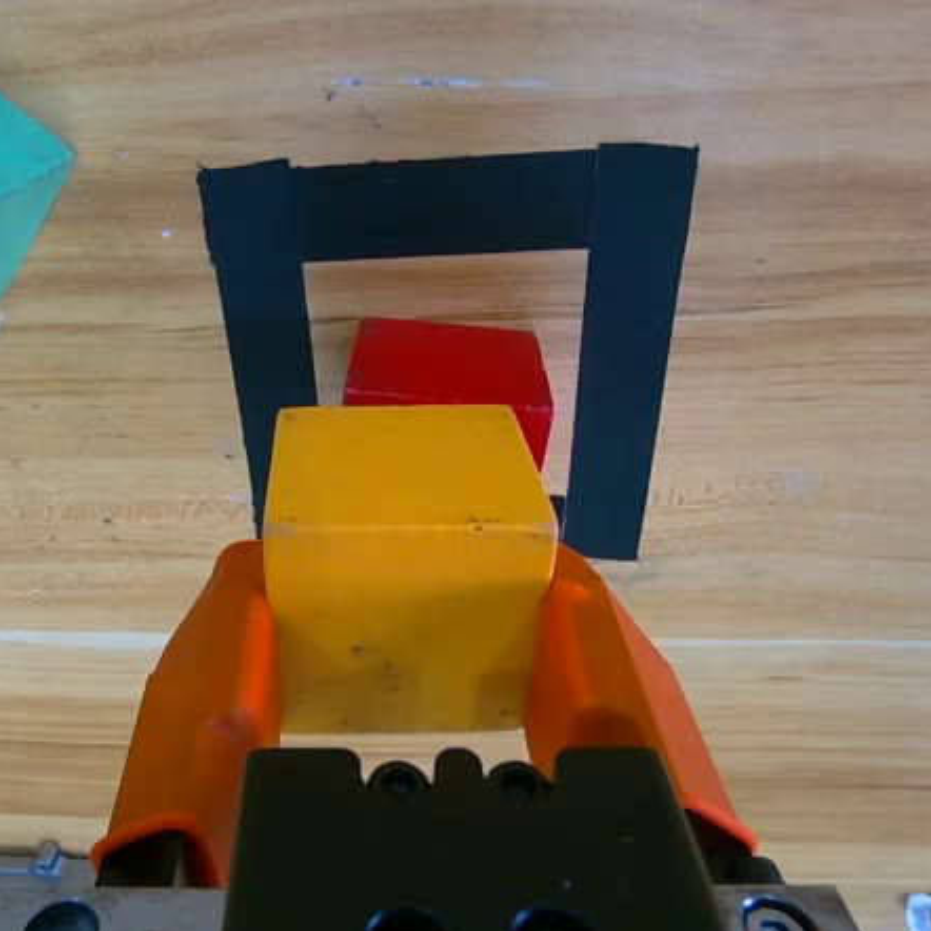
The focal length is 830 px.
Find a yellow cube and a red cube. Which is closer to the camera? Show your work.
Yellow cube: at (407, 571), depth ≈ 11.9 cm
Red cube: at (449, 371), depth ≈ 16.8 cm
Comparison: 11.9 < 16.8
Closer to the camera: yellow cube
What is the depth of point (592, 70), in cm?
15.7
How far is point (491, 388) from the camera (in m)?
0.163
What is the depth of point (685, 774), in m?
0.092
